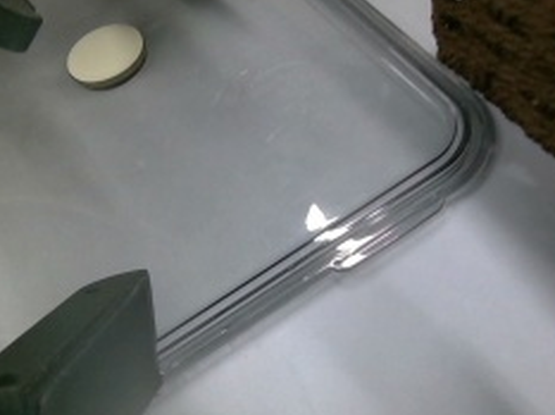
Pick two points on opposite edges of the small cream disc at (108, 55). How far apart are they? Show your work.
Physical size ≈ 3.6 cm
Edges: (69, 76), (144, 38)
Size in the image = √((144 − 69)² + (76 − 38)²) = 84 px
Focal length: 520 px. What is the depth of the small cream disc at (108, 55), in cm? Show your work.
Distance from the camera = focal length × physical size ÷ size in the image = 520 × 3.6 ÷ 84 = 22.3 cm
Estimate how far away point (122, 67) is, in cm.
22.0
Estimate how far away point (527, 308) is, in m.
0.150
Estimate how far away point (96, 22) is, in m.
0.246
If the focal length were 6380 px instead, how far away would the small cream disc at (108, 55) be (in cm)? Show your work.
Distance from the camera = focal length × physical size ÷ size in the image = 6380 × 3.6 ÷ 84 = 273.4 cm
